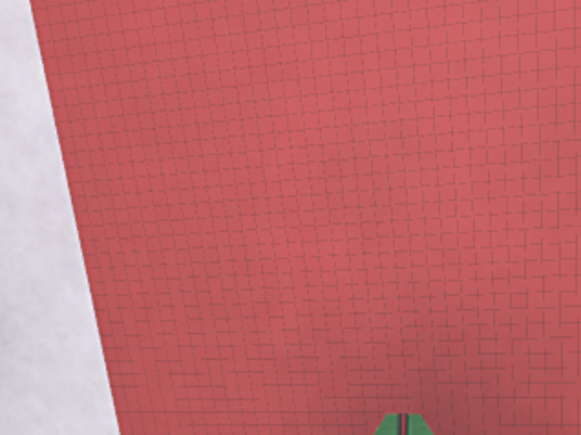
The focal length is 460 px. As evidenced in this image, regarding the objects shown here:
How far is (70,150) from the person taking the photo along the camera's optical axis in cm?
31.9

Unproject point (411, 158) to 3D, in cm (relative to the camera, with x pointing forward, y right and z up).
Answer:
(24.3, 6.8, 3.2)

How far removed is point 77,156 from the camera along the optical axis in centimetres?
31.8

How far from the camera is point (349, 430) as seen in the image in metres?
0.28

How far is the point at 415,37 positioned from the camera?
0.772 feet

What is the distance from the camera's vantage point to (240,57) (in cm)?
27.2

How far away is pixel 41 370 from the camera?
1.33 metres

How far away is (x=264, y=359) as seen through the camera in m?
0.29

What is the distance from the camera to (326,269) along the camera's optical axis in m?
0.27

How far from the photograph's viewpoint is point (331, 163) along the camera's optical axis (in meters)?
0.26
